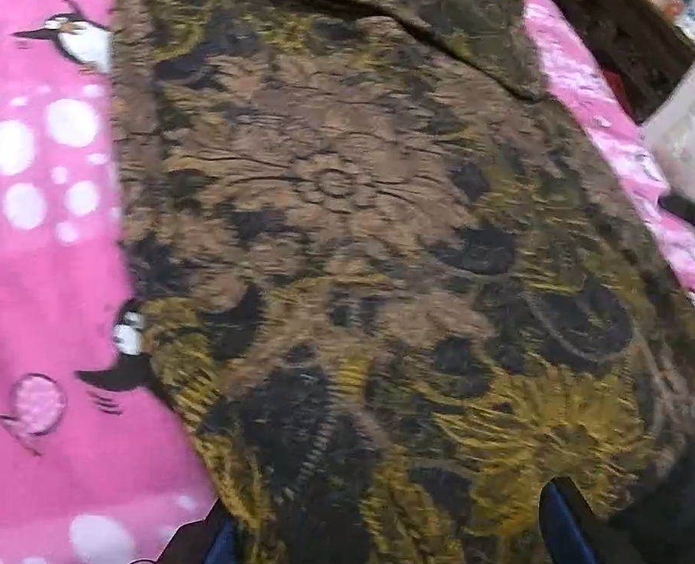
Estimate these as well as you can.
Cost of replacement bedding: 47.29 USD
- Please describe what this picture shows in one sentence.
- A dark fabric item with a brown and yellow floral pattern lies on a pink cloth printed with cartoon penguins and white dots, with dark gripper tips visible at the bottom edge.
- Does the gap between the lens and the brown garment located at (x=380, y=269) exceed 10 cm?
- Yes.
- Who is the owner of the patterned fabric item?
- The owner cannot be determined from the photograph.
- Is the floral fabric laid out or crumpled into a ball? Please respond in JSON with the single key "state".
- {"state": "laid out"}
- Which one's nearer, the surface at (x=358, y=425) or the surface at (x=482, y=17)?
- The surface at (x=358, y=425).
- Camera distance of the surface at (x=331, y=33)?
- 27.0 cm.
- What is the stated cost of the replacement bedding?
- 47.29 USD
